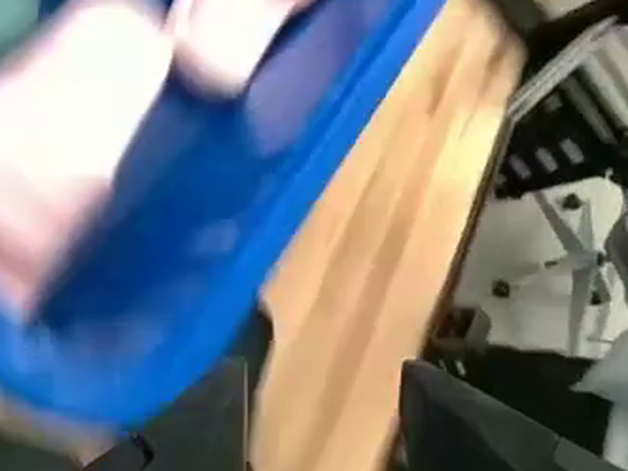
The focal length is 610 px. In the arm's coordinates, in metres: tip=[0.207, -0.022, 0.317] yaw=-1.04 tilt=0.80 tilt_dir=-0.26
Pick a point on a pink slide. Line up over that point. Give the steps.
Pink slide: at (52, 165)
Where the gripper would land: (79, 387)
Error right in the picture ≈ 0.022 m (as if seen from straight overhead; perspective puts the point's pixel left of the landing spot)
Error up in the picture ≈ 0.128 m
Picture right, in the arm's axes = (cos(yaw), sin(yaw)) = (cos(-1.04), sin(-1.04)) = (0.506, -0.862)
Picture up, in the arm's axes = (-sin(yaw), cos(yaw)) = (0.862, 0.506)
Move = error right * picture right + error up * picture up = 0.022 * (0.506, -0.862) + 0.128 * (0.862, 0.506) = (0.121, 0.046) m
Target = tip + move = (0.207, -0.022) + (0.121, 0.046) = (0.328, 0.024) m
Distance to move = sqrt(0.121^2 + 0.046^2) = 0.129 m
Lined up before the move (within 0.02 m)? 0.129 >= 0.02, so no
